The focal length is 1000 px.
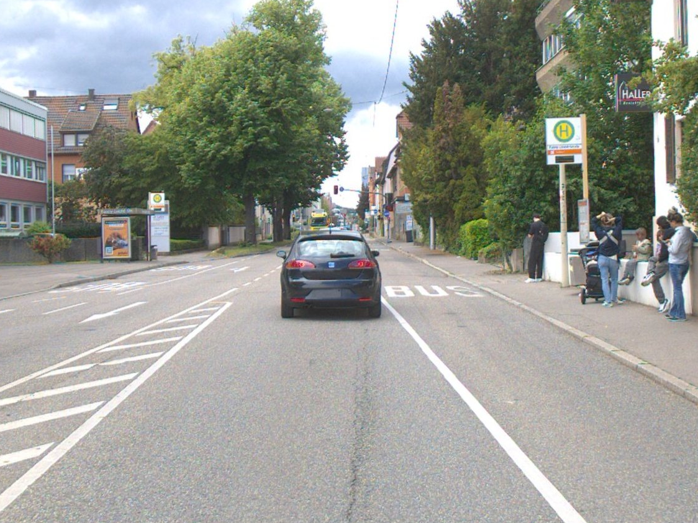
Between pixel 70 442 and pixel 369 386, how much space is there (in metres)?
3.24

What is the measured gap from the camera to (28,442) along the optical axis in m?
6.83

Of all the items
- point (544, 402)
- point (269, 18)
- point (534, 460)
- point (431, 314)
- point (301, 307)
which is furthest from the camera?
point (269, 18)

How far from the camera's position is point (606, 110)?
31291 millimetres

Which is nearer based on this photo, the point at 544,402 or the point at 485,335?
the point at 544,402

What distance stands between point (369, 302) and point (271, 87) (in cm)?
5175

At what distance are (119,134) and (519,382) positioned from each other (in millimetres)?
69833

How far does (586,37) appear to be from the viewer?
29438 millimetres

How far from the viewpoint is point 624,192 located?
102 feet

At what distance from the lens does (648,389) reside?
29.7 feet

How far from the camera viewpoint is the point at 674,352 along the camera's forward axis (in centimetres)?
1107

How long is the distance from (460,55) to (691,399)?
4862cm

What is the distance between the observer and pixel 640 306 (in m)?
16.4

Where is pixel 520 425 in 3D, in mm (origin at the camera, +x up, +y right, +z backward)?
(-1141, 1249, -7358)

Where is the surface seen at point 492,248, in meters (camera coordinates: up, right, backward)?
(0.49, 5.55, -38.84)

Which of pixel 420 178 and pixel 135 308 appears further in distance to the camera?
pixel 420 178

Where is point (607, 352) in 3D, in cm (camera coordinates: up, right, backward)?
(-102, 305, -1186)

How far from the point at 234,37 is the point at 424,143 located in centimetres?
2713

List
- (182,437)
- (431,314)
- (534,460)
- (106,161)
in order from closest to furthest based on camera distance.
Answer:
1. (534,460)
2. (182,437)
3. (431,314)
4. (106,161)

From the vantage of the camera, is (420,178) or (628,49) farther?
(420,178)

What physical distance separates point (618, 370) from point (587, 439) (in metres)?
3.71

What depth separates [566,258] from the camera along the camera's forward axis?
74.0ft

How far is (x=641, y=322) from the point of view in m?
14.2
